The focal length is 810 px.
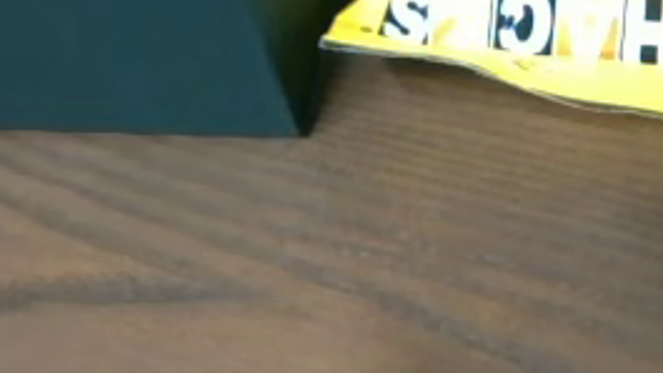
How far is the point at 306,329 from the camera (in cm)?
21.3

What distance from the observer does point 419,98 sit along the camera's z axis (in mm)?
249

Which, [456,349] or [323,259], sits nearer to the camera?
[456,349]

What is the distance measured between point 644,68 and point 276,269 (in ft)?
0.376

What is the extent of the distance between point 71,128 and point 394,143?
0.338 ft

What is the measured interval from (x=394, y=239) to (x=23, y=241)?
4.31 inches

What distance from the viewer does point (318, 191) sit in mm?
237

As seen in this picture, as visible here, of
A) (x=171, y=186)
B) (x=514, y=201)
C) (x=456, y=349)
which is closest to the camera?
(x=456, y=349)

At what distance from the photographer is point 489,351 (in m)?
0.199

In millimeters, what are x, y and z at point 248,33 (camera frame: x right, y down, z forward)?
(-20, -39, 213)

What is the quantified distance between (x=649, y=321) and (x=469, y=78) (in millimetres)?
94

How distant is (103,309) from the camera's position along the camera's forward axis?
0.229m

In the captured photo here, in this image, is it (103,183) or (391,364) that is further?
(103,183)

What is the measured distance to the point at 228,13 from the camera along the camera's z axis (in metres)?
0.208

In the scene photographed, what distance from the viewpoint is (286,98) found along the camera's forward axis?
23.4 cm

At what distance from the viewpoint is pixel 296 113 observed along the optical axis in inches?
9.60

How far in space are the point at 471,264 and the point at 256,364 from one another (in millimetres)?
62

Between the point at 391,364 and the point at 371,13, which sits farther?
the point at 371,13

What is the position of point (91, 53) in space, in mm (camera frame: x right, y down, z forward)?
(-64, -36, 231)

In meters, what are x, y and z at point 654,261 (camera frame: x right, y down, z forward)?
(0.084, 0.020, 0.203)

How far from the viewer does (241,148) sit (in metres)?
0.252

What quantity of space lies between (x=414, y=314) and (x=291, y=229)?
0.045m

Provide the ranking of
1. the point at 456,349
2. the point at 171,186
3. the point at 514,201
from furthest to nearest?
1. the point at 171,186
2. the point at 514,201
3. the point at 456,349
